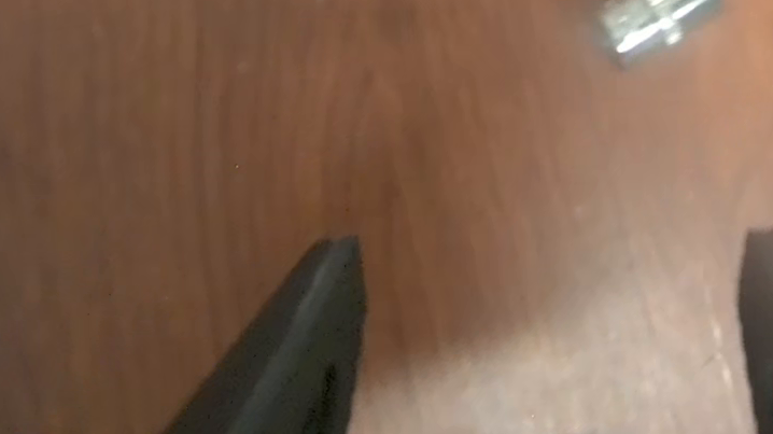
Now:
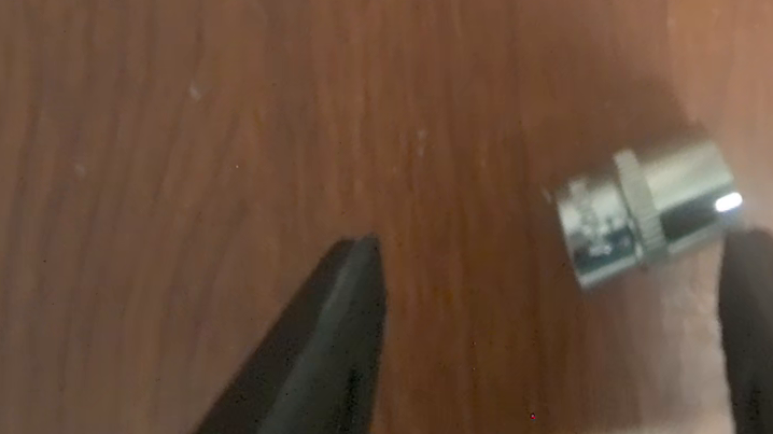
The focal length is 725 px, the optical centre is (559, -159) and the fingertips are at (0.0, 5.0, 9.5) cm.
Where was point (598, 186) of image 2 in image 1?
out of view
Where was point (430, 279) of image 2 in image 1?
[513, 100]
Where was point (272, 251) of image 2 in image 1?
[396, 102]
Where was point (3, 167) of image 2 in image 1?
[182, 77]
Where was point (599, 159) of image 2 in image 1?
out of view
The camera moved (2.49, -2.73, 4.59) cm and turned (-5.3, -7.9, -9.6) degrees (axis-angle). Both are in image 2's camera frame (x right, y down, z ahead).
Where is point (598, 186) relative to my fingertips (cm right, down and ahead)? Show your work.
In image 1: out of view, so can't triangulate
Depth by eye: about 10.9 cm
Right of the camera: about 0.6 cm
Down from the camera: about 4.9 cm
From the fingertips = (right, down, depth) - fingertips = (0.6, 4.9, 10.9) - (0.0, 5.0, 9.5) = (0.6, -0.1, 1.4) cm
Between the fingers? maybe
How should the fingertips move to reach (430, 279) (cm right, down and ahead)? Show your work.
In image 1: (513, 100)
Lens distortion: small
With the camera's turn undone = (513, 100) rotated by (5.3, 7.9, 9.6) degrees = (577, 24)
Shift in y = 24 - 279 = -255 px
Pixels from centre = 24 - (-159) = 183 px
Depth = (focal length * move down - pixels from centre * move ahead) / shift = (725 * (-2.73) - 183 * 4.59) / (-255) = (-1979.25 - 839.97) / (-255) = -2819.22 / (-255) = 11.1 cm
Right of the camera: about -2.0 cm
Down from the camera: about 6.3 cm
From the fingertips = (right, down, depth) - fingertips = (-2.0, 6.3, 11.1) - (0.0, 5.0, 9.5) = (-2.0, 1.3, 1.6) cm
Between the fingers? maybe
